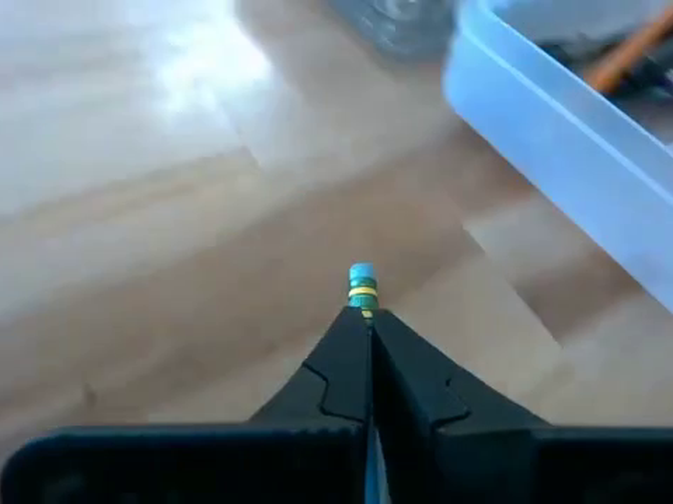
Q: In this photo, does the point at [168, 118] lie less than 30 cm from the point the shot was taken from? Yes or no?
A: yes
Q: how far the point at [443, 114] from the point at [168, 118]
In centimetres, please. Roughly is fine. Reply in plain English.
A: Straight-line distance, the point at [443, 114] to the point at [168, 118]: 8 cm.
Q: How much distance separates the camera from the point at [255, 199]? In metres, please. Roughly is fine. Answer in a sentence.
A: Measured from the camera, the point at [255, 199] is 0.12 m away.
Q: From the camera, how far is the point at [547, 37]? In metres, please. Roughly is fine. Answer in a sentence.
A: The camera is separated from the point at [547, 37] by 0.17 m.
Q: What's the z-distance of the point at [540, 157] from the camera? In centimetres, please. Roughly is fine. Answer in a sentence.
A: From the lens, the point at [540, 157] is about 13 cm away.
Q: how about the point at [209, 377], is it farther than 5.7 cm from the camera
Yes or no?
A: yes
